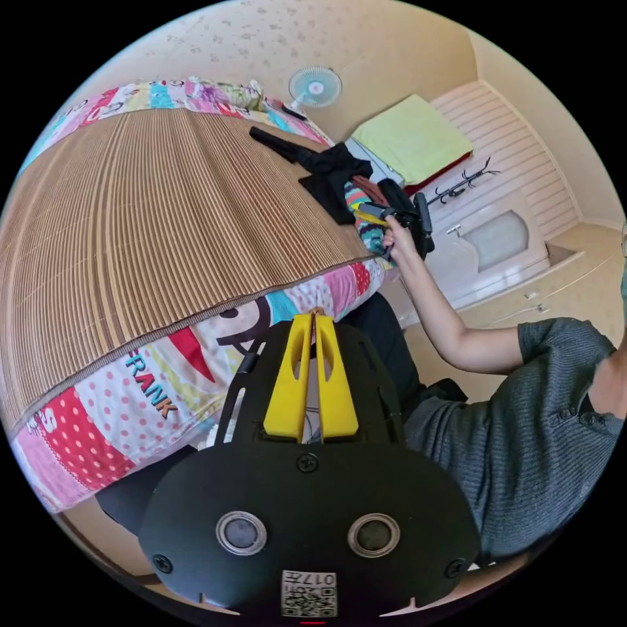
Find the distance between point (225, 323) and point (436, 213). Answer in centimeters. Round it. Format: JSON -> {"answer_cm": 278}
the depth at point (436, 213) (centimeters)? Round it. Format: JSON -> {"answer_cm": 190}
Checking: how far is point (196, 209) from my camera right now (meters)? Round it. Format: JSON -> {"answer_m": 0.29}
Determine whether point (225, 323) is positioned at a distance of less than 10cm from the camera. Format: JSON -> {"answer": false}
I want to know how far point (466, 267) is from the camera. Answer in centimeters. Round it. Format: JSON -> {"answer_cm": 202}
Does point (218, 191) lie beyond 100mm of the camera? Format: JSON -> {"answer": true}
